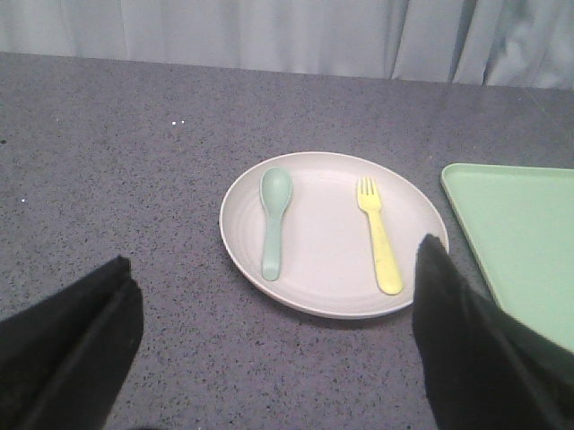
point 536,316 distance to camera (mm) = 399
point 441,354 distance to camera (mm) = 94
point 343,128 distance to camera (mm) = 621
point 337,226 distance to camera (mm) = 469
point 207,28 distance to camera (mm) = 695
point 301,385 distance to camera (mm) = 337
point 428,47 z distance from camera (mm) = 721
